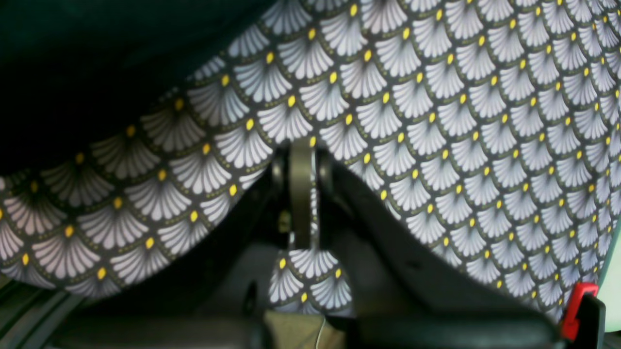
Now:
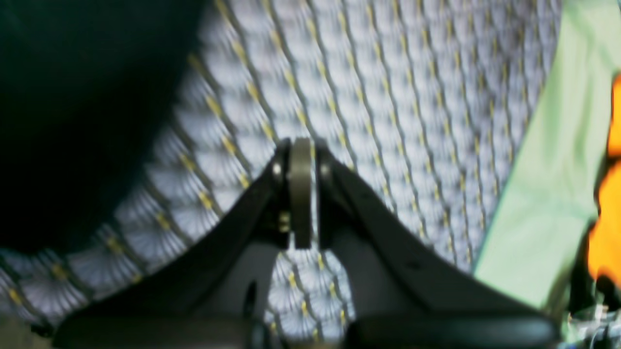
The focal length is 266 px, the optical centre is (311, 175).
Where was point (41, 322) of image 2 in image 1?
hidden
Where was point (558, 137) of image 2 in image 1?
out of view
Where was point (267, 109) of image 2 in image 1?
[385, 77]
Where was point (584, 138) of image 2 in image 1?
out of view
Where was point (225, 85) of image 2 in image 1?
[344, 57]
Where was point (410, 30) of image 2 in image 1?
out of view
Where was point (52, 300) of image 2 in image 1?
hidden
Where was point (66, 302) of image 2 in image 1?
hidden
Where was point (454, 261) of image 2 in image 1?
[597, 235]
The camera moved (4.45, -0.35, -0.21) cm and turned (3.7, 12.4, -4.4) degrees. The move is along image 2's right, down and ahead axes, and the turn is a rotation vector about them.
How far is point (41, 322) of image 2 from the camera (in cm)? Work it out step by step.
Match in image 1: hidden, so can't triangulate
Depth by eye ≈ 14.3 cm
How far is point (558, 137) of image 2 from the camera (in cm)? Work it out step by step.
Match in image 1: out of view, so can't triangulate
Depth by eye ≈ 33.2 cm
